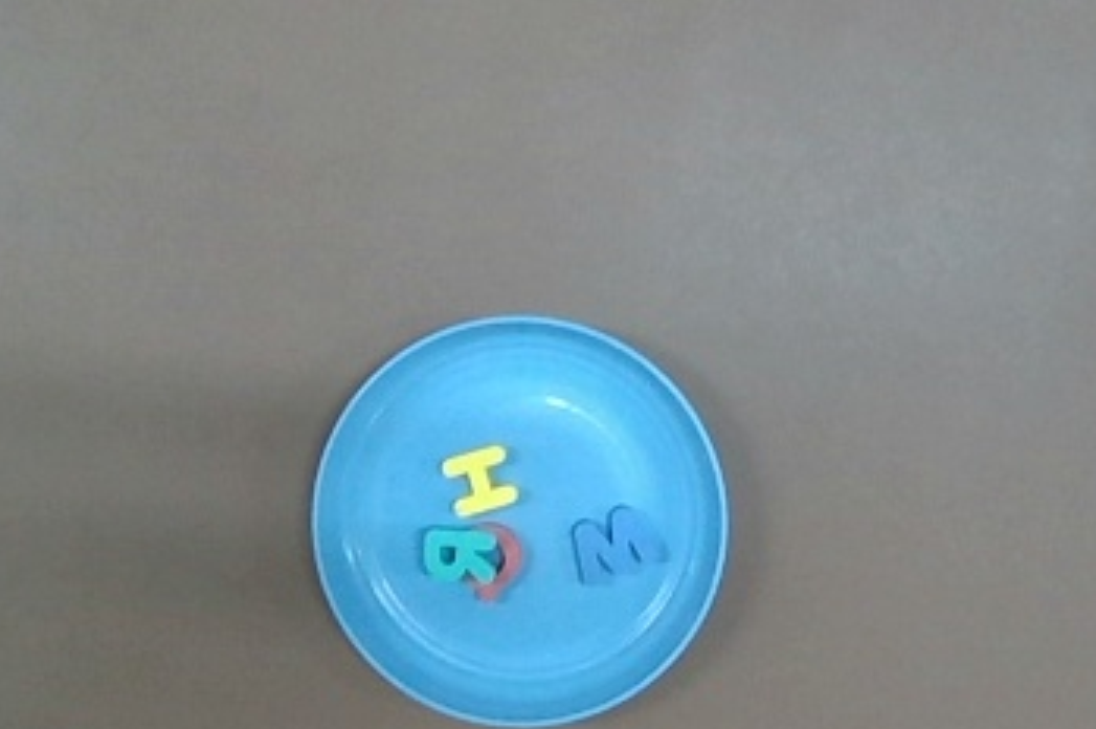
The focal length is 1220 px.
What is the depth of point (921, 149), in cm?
59.0
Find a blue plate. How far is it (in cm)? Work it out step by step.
Location: (519, 488)
Endpoints: (312, 523), (727, 523)
Span in pixels = 727 - 312 = 415 px
Actual span ≈ 19.8 cm
Depth = focal length · actual span / span in pixels = 1220 · 19.8 / 415 = 58.2 cm
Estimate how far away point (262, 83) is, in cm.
59.2
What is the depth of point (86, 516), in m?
0.602
